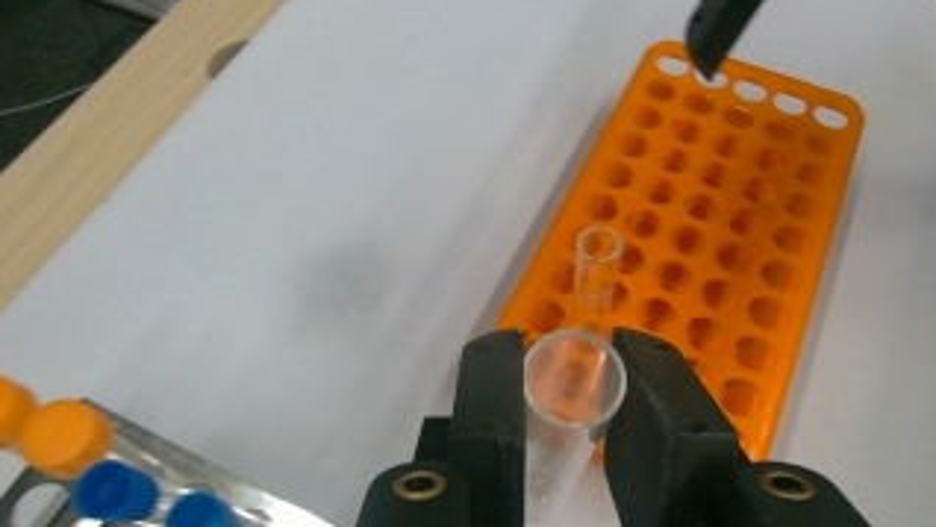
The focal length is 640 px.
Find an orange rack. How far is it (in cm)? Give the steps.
Pixel: (716, 172)
Endpoints: (586, 165), (815, 286)
Apparent size = √((815 - 586)² + (286 - 165)²) = 259 px
Actual size ≈ 12.4 cm
Distance from the camera = focal length × actual size / apparent size = 640 × 12.4 / 259 = 30.6 cm
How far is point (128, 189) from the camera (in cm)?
37.8
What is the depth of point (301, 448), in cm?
30.7
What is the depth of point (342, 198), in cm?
37.5
